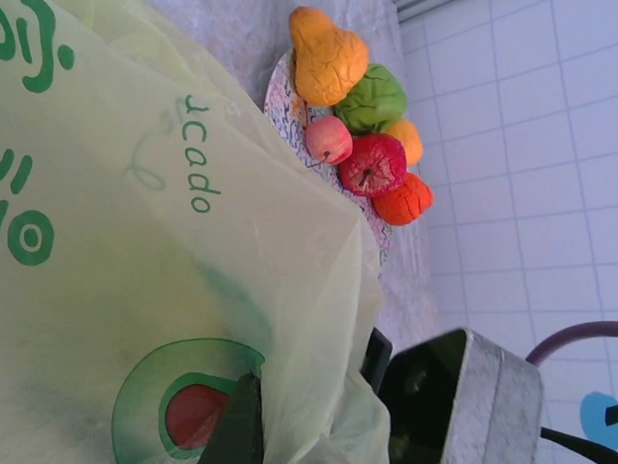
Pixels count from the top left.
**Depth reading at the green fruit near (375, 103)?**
427 millimeters.

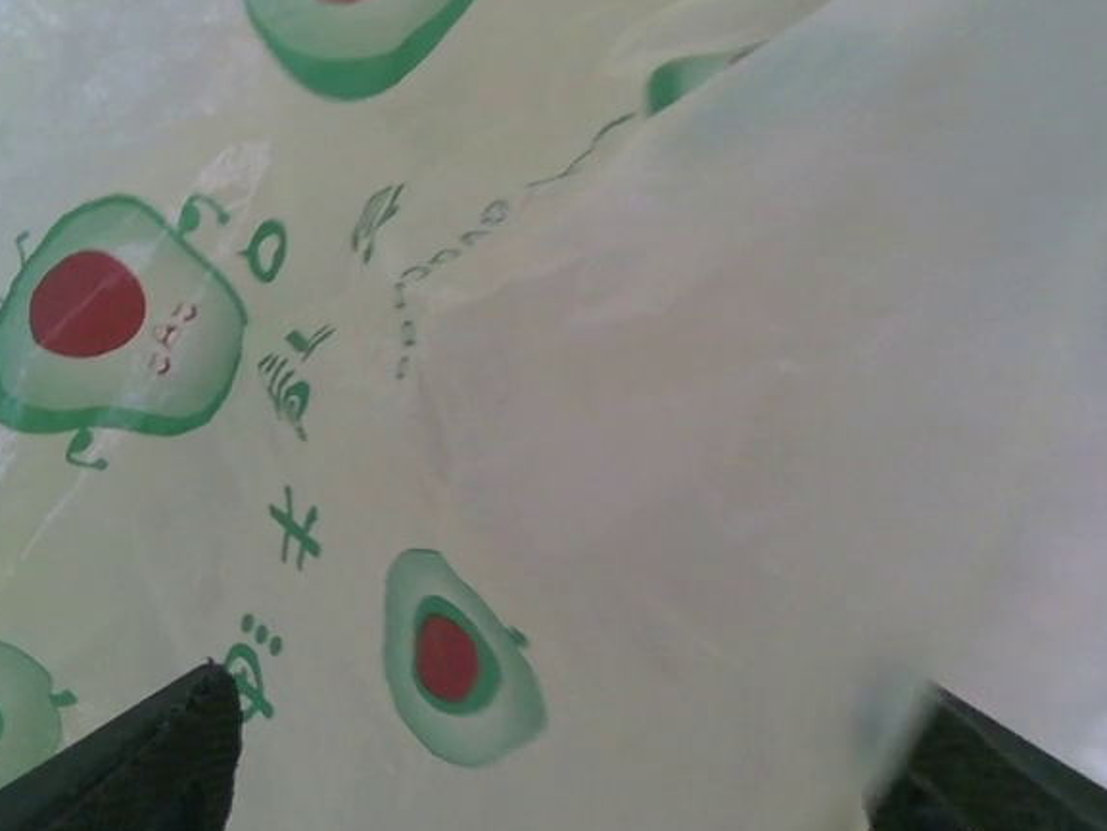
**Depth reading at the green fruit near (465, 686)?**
184 millimeters.

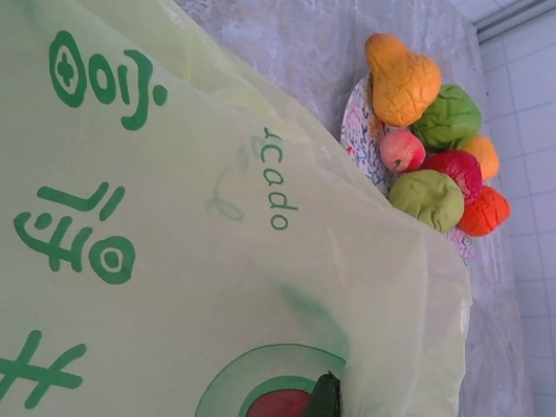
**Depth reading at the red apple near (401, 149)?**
374 millimeters.

